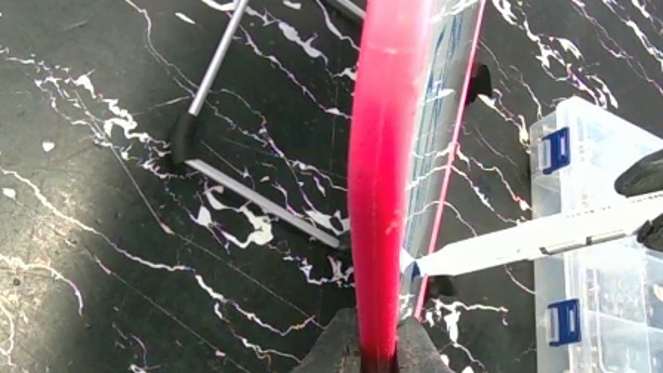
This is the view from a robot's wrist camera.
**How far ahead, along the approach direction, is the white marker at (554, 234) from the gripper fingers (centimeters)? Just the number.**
2.6

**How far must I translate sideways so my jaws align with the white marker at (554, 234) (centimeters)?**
4.5 to the right

